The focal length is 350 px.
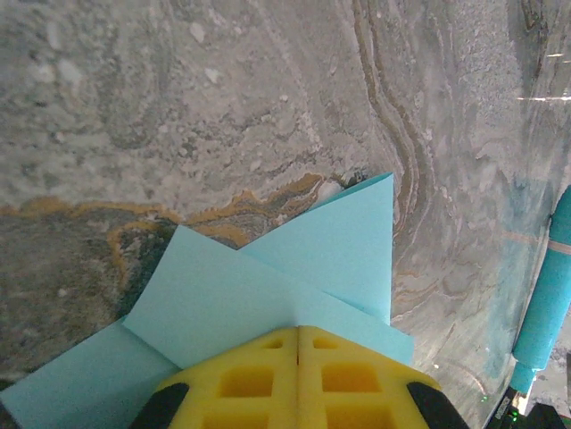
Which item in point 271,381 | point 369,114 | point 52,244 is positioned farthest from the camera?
point 369,114

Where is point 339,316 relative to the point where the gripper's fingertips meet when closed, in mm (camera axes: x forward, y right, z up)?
(6, 13, 6)

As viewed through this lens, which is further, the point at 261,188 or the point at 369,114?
the point at 369,114

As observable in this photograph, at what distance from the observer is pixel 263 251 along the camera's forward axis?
7.9 cm

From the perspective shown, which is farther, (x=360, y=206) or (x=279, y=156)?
(x=360, y=206)

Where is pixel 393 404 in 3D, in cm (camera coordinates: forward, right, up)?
(5.7, 1.7, -3.1)

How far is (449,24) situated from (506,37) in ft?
0.208

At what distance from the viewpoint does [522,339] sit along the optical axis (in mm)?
387

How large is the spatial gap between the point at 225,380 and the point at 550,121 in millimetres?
306

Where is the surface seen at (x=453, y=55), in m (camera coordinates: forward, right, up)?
(0.125, 0.059, 0.057)

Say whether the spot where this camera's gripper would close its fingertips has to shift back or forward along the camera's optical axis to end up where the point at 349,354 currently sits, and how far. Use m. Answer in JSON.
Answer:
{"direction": "back", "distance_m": 0.020}

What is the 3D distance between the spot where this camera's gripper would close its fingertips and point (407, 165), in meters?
0.069

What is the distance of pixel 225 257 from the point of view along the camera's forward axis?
69 millimetres

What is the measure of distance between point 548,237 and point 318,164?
40.5 centimetres

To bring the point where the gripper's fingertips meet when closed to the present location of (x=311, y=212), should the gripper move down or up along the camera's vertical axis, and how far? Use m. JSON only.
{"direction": "up", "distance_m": 0.036}

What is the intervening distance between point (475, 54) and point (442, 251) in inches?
3.30

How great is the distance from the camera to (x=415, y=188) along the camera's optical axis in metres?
0.127

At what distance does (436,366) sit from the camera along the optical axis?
19.8cm

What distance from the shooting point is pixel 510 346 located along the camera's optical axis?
0.381 metres

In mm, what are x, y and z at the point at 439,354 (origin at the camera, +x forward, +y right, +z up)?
(197, 85, -79)

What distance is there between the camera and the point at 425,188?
5.22 inches

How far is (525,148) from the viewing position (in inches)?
9.04

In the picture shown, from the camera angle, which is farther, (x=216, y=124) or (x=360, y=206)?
(x=360, y=206)

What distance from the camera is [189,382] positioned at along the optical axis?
64mm

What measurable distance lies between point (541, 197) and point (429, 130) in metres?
0.252

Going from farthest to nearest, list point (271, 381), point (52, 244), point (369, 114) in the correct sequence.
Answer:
point (369, 114) → point (271, 381) → point (52, 244)

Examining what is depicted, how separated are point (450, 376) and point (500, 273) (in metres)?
0.088
